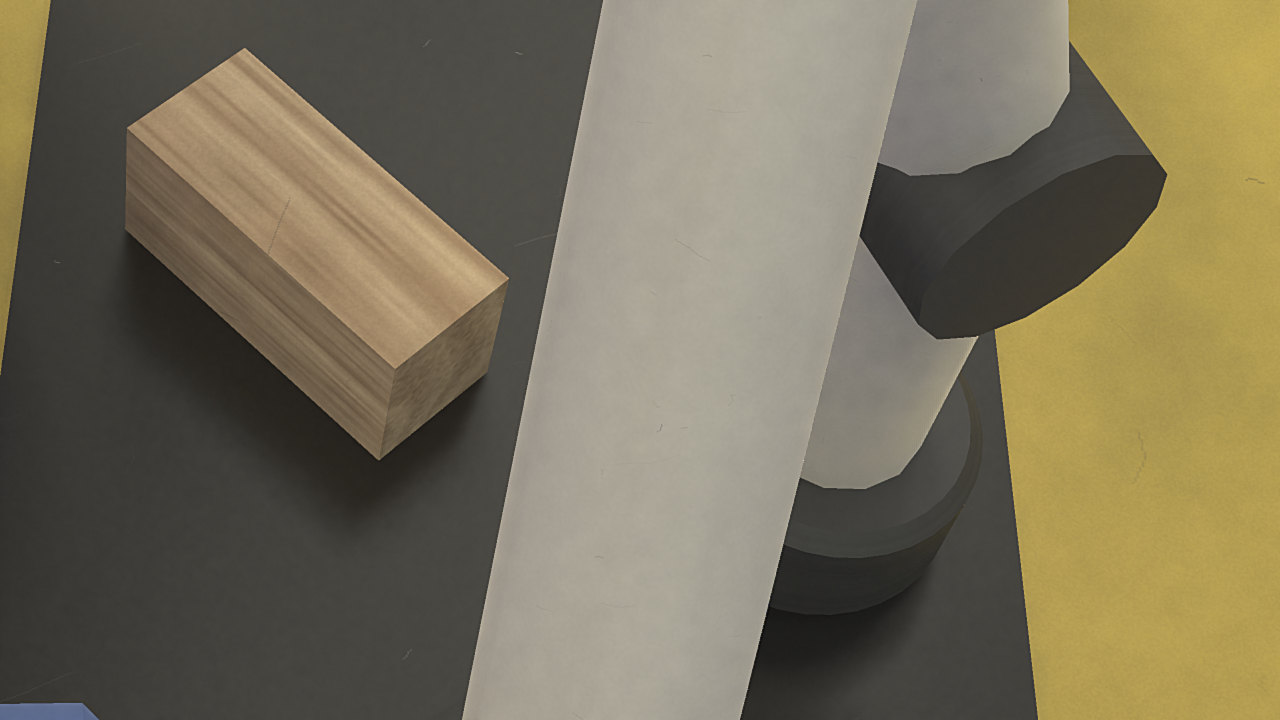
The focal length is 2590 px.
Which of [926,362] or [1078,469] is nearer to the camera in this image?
[926,362]

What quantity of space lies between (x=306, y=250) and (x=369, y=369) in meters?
0.030

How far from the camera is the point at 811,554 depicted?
0.555 metres

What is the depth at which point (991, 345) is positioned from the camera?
631 mm

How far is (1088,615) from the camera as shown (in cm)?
59.6

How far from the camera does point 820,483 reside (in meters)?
0.558

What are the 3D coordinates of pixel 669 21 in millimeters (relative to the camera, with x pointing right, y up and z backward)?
(4, 43, -328)

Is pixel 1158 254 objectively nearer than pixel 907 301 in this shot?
No

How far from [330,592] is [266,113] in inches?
4.29

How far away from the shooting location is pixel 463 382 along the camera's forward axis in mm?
593

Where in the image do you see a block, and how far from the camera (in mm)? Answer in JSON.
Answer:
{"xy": [312, 251], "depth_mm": 564}

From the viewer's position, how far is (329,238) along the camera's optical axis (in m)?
0.567

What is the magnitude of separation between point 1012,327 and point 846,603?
0.099 m

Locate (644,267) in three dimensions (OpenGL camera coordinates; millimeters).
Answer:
(1, 12, -339)

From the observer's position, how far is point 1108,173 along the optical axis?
46.2 centimetres

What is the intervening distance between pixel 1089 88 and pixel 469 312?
157mm

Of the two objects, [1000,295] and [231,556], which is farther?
[231,556]

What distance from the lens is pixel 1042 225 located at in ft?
1.529
